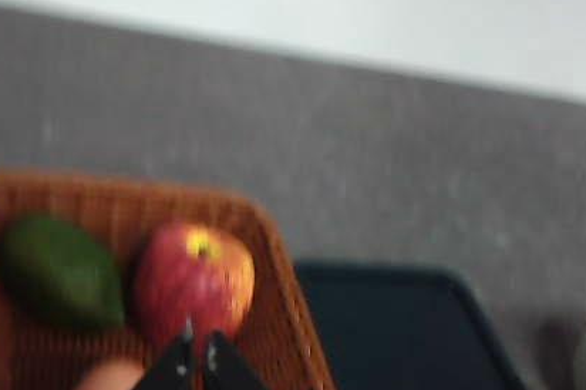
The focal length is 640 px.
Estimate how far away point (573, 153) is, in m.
0.78
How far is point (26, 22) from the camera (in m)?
0.63
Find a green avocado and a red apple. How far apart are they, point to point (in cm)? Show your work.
Green avocado: at (54, 269), depth ~ 35.0 cm
Red apple: at (194, 275), depth ~ 35.0 cm
Difference across the image ~ 7.5 cm
Depth difference = 35.0 - 35.0 = 0.0 cm
Straight-line distance = sqrt(difference across the image**2 + depth difference**2) = sqrt(7.5**2 + 0.0**2) = 7.5 cm
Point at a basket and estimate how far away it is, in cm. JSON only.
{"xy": [7, 369], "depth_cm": 35.0}
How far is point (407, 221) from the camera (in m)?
0.58
